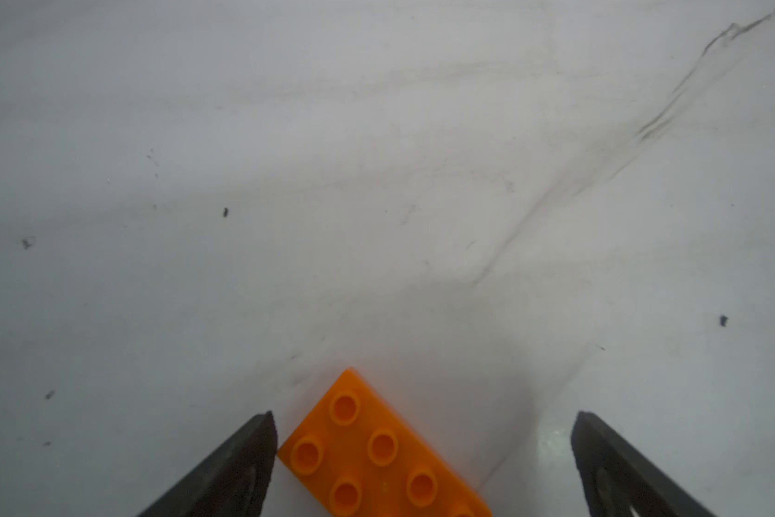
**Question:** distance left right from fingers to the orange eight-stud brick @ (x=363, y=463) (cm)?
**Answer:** left by 1.9 centimeters

